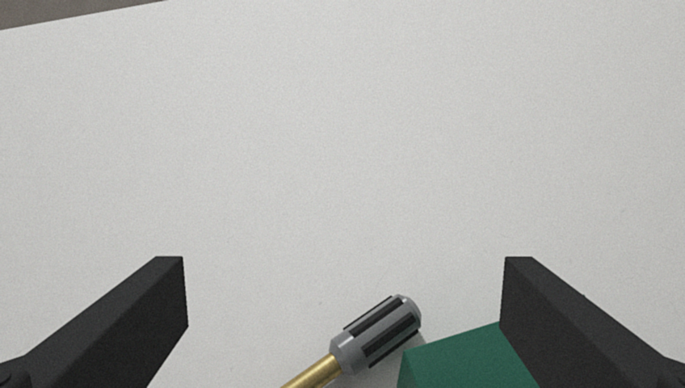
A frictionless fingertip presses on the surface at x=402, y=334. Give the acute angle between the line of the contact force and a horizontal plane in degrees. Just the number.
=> 22
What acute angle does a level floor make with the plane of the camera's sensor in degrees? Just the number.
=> 39
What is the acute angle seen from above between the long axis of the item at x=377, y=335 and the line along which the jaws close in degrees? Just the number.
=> 35
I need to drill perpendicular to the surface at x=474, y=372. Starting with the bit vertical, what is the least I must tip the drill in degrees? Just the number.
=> 0
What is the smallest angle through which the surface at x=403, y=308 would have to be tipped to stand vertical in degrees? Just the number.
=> 83
